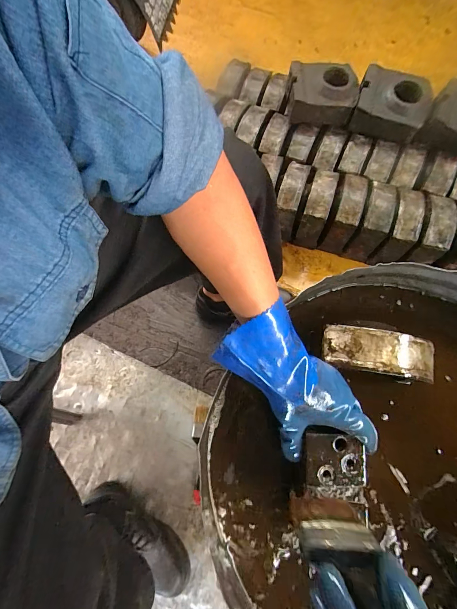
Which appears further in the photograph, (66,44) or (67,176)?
(67,176)

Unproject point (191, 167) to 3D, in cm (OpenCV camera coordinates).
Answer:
(-3.1, -11.5, 24.6)

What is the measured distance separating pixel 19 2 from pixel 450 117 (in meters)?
0.95

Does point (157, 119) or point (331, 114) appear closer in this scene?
point (157, 119)

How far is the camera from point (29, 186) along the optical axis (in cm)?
19.4

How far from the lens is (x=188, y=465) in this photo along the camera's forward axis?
2.330 ft

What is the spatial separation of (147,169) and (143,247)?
0.497 feet

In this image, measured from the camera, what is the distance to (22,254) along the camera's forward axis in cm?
19.7

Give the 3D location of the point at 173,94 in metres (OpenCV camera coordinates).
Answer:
(-0.042, -0.161, 0.224)

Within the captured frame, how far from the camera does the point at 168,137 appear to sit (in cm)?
22.5

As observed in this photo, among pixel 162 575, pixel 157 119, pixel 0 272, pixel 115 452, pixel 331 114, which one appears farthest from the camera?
pixel 331 114

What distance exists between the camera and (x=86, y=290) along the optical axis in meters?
0.28

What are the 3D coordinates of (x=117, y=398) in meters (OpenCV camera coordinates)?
(-0.292, 0.248, 0.771)

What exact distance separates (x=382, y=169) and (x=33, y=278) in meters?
0.89

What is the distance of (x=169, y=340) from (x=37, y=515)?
0.50m

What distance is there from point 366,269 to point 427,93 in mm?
634

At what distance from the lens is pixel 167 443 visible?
0.72m

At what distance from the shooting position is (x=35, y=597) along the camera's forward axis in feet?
0.94

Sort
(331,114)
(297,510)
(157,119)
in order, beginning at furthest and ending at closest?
1. (331,114)
2. (297,510)
3. (157,119)

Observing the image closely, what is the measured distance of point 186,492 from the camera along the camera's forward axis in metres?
0.69

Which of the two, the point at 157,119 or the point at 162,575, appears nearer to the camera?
the point at 157,119

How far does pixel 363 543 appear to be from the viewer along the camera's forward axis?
26.6cm

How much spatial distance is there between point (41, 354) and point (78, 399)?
2.026 ft
